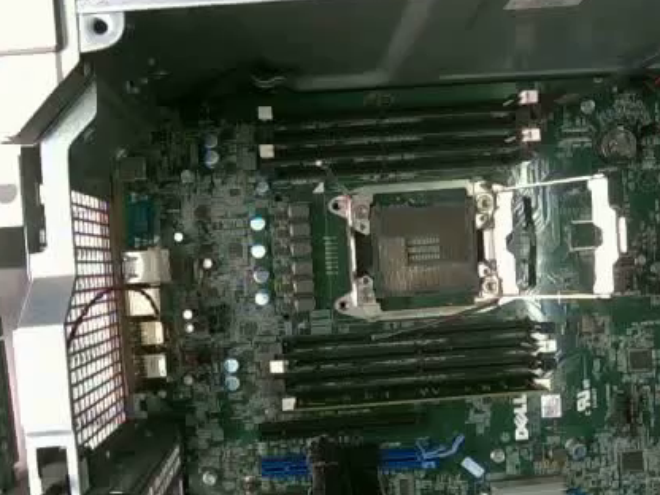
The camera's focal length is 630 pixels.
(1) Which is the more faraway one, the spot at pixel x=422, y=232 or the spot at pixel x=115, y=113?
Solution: spot at pixel x=422, y=232
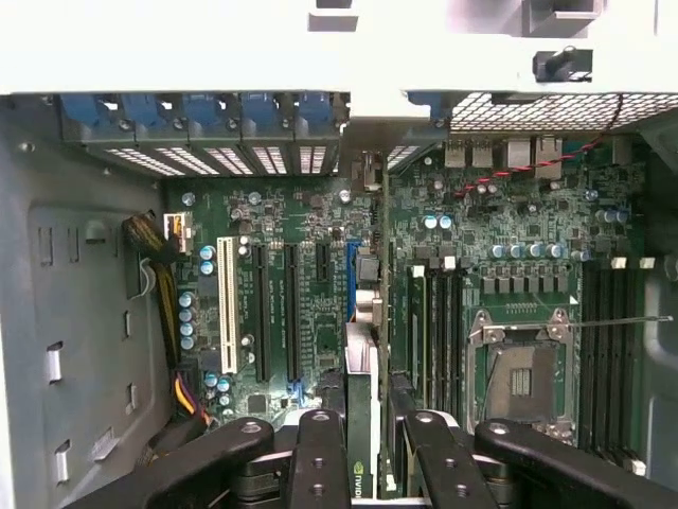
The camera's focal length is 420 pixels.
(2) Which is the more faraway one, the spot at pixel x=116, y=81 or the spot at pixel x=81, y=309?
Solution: spot at pixel x=81, y=309
